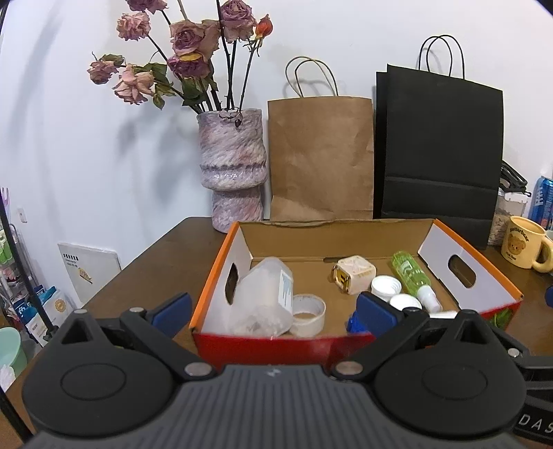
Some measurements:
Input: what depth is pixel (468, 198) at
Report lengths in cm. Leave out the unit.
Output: 38.5
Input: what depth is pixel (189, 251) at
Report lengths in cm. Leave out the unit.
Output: 45.0
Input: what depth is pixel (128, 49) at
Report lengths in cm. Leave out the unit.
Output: 48.9
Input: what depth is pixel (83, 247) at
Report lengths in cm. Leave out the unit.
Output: 81.1
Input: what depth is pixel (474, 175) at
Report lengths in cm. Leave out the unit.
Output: 36.7
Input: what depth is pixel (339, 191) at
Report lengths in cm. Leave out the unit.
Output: 47.4
